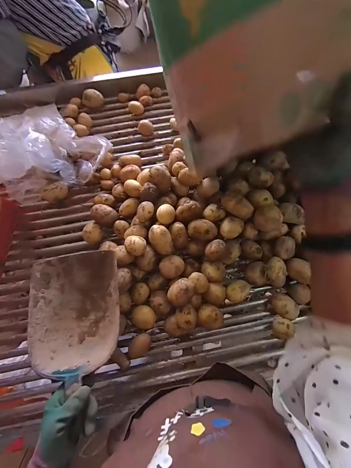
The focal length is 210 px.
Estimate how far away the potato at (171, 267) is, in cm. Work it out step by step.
Opposite edges: (158, 267), (184, 267)
Real span ≈ 6.4 cm
Span in pixels = 184 - 158 = 26 px
Distance from the camera = focal length · real span / span in pixels = 210 · 6.4 / 26 = 51.7 cm
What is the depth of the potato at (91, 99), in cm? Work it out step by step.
Opposite edges: (81, 99), (104, 99)
Real span ≈ 7.8 cm
Span in pixels = 104 - 81 = 23 px
Distance from the camera = focal length · real span / span in pixels = 210 · 7.8 / 23 = 71.2 cm
